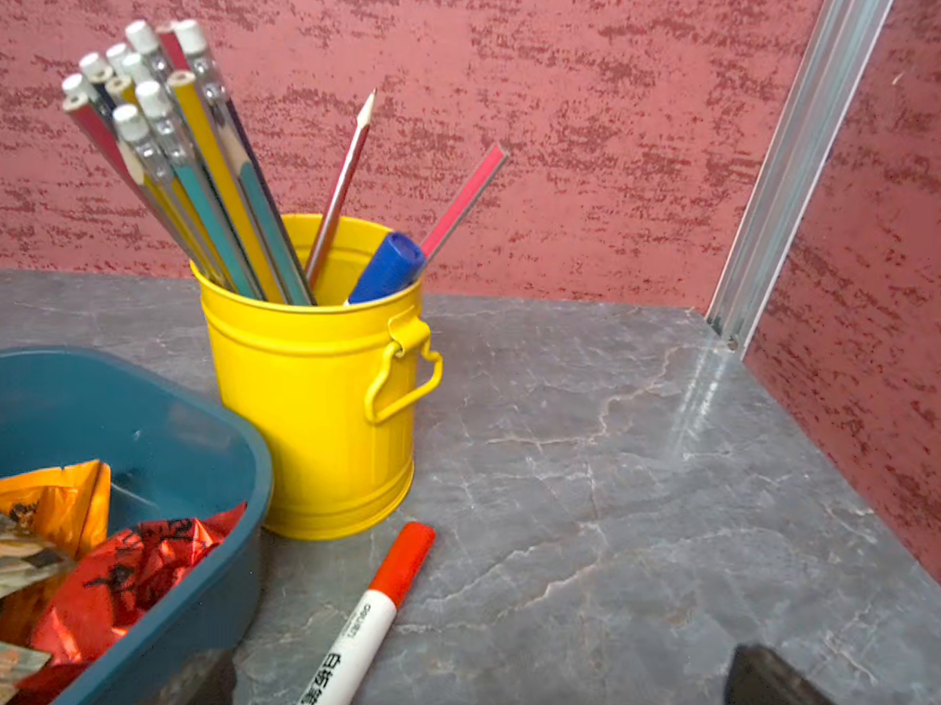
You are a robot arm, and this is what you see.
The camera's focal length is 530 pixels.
Looking at the red-and-white marker pen seen at <332, 687> and the dark teal storage box seen at <14, 409>, the one closer to the robot's fingers is the red-and-white marker pen.
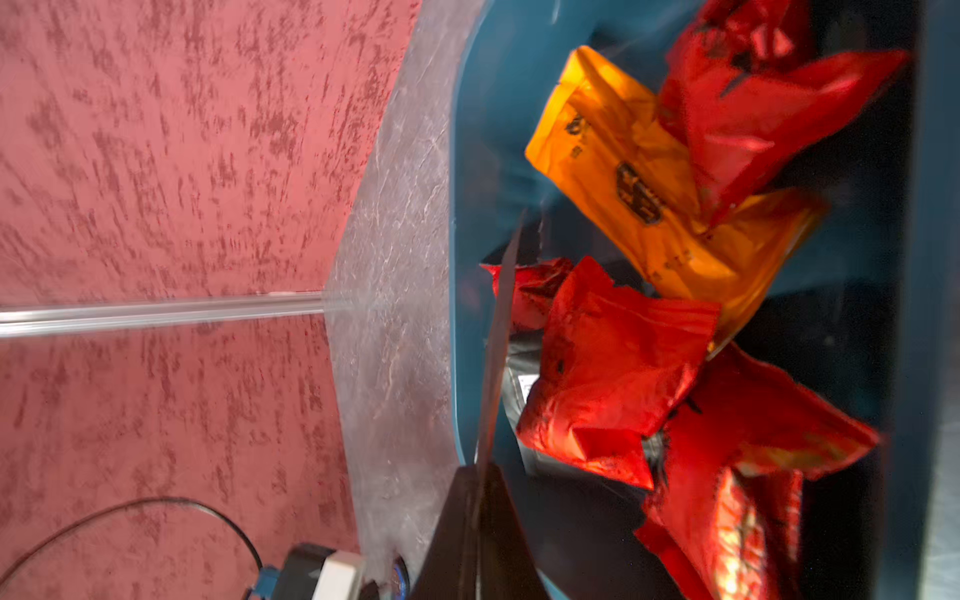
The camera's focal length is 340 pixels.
Looking at the orange packet seen at <649, 192> and the flat sachet seen at <528, 306>, the one closer to the robot's fingers is the flat sachet.
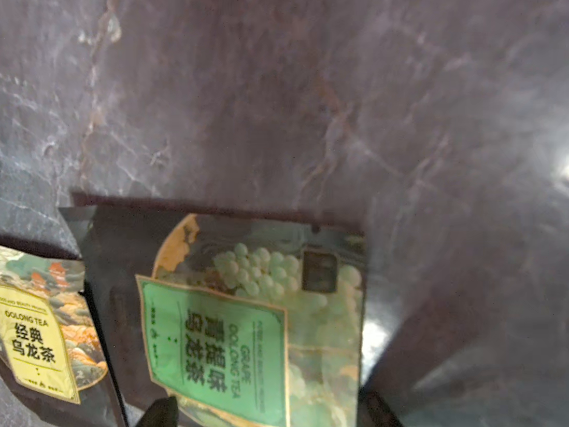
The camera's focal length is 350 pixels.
Looking at the green-label bag seen at <227, 336> and the yellow-label bag seen at <32, 331>, the one closer to the robot's fingers is the green-label bag.
